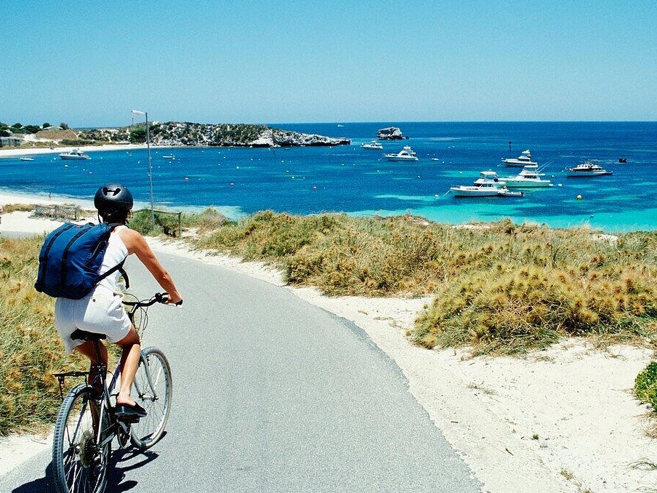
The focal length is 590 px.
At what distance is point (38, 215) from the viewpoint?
129 ft

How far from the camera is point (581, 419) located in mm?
5561

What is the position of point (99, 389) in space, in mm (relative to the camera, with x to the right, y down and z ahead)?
(-1555, 974, 4067)

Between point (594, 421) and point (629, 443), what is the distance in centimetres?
58

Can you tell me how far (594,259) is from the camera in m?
10.9

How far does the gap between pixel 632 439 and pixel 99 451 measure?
4288mm

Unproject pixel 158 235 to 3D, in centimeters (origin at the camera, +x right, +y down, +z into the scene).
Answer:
(-784, -52, 2760)

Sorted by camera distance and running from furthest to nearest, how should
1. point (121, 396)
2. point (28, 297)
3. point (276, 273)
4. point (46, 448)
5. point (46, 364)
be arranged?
1. point (276, 273)
2. point (28, 297)
3. point (46, 364)
4. point (46, 448)
5. point (121, 396)

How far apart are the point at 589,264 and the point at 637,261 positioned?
3.17 ft

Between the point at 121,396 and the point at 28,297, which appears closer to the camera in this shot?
the point at 121,396

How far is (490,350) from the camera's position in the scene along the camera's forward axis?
7837mm

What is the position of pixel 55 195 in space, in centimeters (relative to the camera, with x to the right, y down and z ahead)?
(-3040, -562, 6709)

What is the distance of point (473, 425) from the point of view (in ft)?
18.0

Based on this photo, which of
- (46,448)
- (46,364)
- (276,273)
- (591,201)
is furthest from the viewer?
(591,201)

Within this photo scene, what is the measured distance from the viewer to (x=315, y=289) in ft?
45.8

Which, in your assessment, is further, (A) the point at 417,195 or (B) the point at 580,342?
(A) the point at 417,195

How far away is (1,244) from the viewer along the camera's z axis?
1540 cm

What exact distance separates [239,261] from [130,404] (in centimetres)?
1534

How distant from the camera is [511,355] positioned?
7615 mm

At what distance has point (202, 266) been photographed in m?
18.3

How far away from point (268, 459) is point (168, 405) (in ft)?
3.61

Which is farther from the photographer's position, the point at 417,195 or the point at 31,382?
the point at 417,195

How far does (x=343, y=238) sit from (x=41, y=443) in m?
11.4
